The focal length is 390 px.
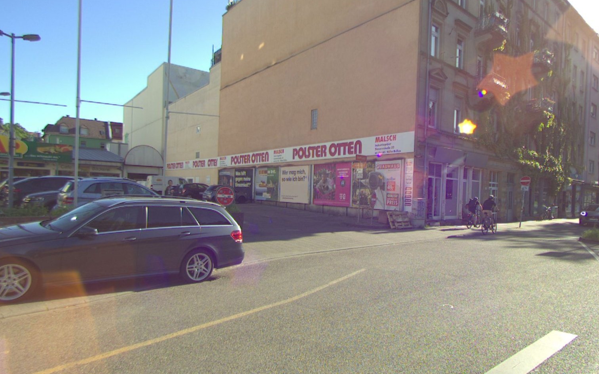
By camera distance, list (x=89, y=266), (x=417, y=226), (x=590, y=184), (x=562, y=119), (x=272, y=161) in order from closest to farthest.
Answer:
(x=89, y=266)
(x=417, y=226)
(x=272, y=161)
(x=562, y=119)
(x=590, y=184)

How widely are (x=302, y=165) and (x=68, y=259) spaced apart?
21.7 metres

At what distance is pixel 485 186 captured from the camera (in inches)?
969

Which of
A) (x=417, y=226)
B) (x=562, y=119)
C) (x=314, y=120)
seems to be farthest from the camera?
(x=562, y=119)

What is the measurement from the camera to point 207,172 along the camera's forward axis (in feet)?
139

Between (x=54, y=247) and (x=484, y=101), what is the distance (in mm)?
24405

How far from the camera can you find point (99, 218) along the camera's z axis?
25.2 feet

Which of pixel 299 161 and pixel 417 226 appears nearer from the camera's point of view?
pixel 417 226

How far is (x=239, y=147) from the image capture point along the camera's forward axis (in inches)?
1404

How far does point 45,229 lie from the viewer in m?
6.03

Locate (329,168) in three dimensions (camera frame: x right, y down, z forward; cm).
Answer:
(187, -114, 2464)

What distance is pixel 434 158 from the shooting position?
67.5 feet

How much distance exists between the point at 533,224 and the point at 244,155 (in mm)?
22523

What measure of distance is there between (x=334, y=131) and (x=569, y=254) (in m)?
15.4

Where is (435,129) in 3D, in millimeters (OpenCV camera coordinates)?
(7033, -2885, 20453)

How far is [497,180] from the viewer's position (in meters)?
26.3

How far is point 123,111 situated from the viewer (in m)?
79.5

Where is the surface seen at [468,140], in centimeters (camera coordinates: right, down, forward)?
(981, -262, 2290)

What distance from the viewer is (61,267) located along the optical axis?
5933mm

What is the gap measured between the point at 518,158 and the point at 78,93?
26.7m

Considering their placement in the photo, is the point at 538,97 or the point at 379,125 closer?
the point at 379,125

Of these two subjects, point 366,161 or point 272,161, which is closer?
point 366,161

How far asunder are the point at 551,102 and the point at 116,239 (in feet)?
104
